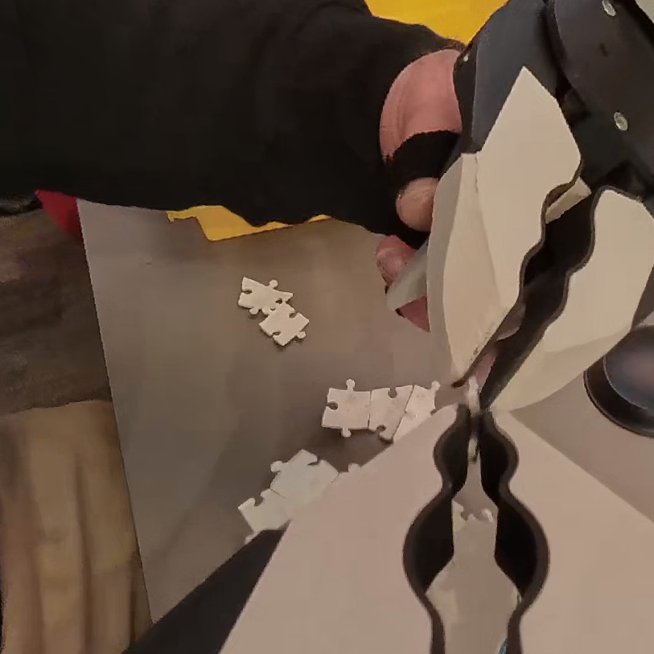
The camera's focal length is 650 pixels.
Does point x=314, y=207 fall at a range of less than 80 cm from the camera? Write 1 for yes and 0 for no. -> 1
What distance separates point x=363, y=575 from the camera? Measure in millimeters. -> 83 mm
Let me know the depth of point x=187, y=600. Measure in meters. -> 0.083 m
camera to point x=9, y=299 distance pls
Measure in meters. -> 1.702 m
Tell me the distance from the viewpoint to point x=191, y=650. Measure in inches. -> 3.0 in
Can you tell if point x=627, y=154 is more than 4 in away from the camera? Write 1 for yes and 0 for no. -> 1
